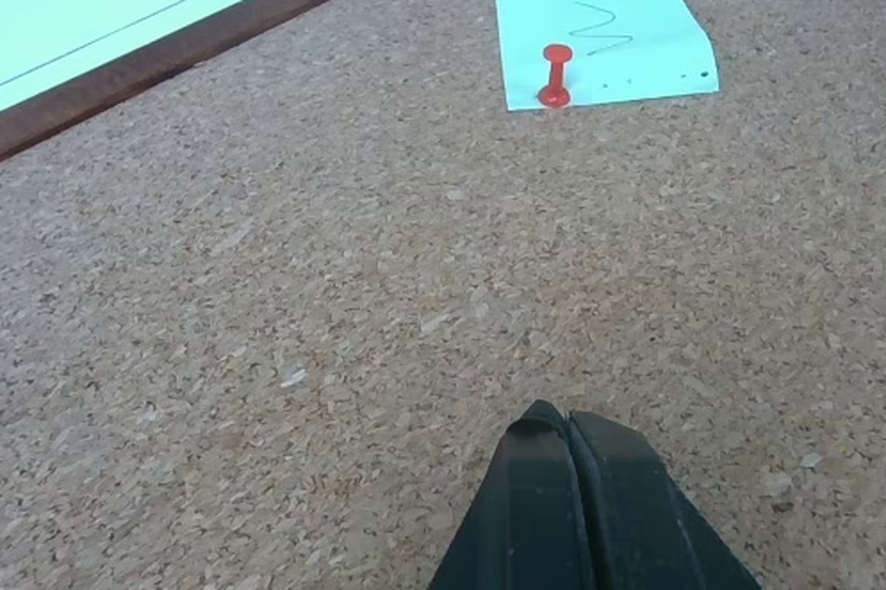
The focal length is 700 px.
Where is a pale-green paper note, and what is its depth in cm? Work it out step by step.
Position in the image: (607, 36)
Edges: (497, 47), (699, 24)
Apparent span = √((699 − 497)² + (47 − 24)²) = 203 px
Real span ≈ 5.4 cm
Distance from the camera = focal length × real span ÷ apparent span = 700 × 5.4 ÷ 203 = 18.6 cm
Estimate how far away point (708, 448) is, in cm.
10.4
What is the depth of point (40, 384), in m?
0.119
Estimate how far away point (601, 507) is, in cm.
7.6
